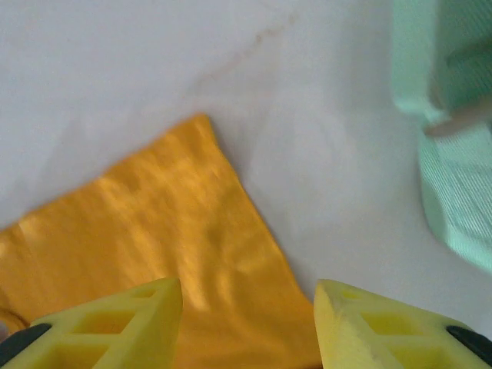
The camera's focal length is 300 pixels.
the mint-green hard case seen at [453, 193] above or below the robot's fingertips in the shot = above
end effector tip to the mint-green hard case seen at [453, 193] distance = 8.7 cm
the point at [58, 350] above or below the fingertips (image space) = below
